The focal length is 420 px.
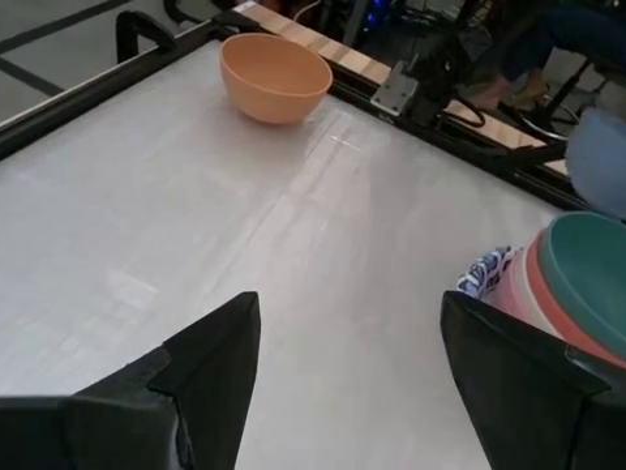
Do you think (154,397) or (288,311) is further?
(288,311)

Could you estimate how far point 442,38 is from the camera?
609 millimetres

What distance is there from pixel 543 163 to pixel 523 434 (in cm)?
76.8

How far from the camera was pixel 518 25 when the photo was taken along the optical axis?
0.530 metres

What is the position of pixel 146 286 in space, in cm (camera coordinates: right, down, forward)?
(-16.1, 5.0, 40.6)

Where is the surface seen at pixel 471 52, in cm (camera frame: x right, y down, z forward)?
(21.7, -24.9, 57.6)

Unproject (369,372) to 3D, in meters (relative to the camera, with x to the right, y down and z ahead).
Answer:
(0.056, 0.136, 0.416)

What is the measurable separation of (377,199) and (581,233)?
0.843 ft

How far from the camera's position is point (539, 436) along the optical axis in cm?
6.8

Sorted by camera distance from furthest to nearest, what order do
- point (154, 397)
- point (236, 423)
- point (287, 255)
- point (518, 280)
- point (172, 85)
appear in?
point (172, 85) > point (287, 255) > point (518, 280) > point (236, 423) > point (154, 397)

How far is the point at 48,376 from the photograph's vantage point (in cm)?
32.8

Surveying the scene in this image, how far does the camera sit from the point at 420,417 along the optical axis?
403 mm

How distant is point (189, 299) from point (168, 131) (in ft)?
0.873

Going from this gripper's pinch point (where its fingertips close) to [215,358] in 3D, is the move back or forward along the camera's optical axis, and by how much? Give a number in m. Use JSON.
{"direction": "back", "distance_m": 0.038}

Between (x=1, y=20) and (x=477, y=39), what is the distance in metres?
2.504

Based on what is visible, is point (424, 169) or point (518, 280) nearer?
point (518, 280)

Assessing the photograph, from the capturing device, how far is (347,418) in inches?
14.92

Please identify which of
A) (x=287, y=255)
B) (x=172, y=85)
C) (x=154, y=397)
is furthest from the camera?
(x=172, y=85)

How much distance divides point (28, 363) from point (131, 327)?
8.0 centimetres

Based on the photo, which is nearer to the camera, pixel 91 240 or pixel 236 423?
pixel 236 423

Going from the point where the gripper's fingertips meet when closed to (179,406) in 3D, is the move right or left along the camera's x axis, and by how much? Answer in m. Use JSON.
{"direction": "left", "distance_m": 0.028}

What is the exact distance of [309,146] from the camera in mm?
635

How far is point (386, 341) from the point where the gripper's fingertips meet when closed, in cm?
35.6

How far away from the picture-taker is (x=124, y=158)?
1.668ft

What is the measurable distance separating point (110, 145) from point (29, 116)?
0.297 feet

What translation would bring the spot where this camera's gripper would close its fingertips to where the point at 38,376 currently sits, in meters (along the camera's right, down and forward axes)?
(-0.225, 0.091, 0.215)

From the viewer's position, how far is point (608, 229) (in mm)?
411
